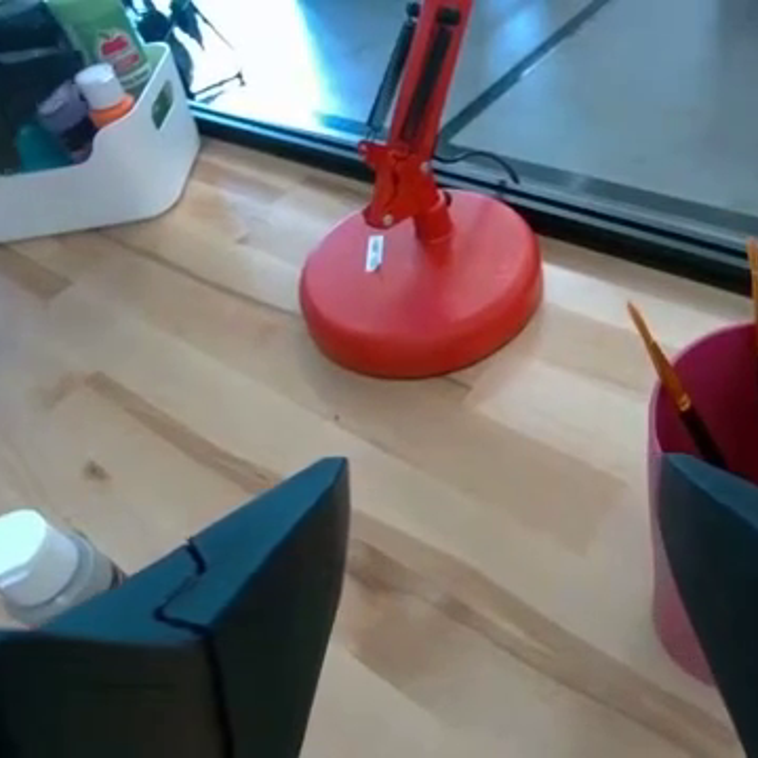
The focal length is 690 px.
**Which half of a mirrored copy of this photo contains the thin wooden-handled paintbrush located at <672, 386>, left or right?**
Left.

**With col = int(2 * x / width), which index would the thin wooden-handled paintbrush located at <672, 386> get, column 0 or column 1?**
Column 1.

